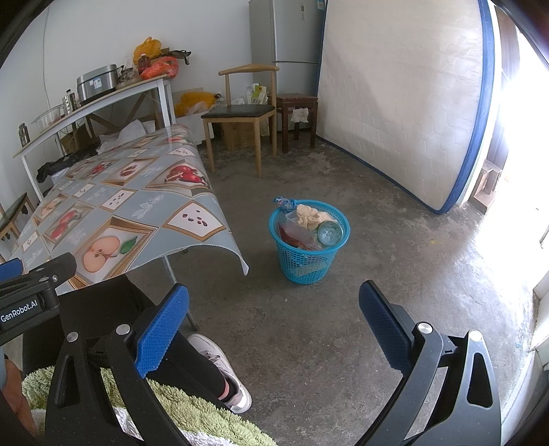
The greenish bottle: how wide? -> 7.7 cm
Between the greenish bottle and the blue wrapper, which is further from where the shot was taken? -> The blue wrapper
I want to know how far the blue plastic basket is from the camera. -> 61.1 cm
If I drew a straight line from the blue wrapper at column 285, row 203 to the blue plastic basket at column 309, row 261, how long would it be? -> 20.6 cm
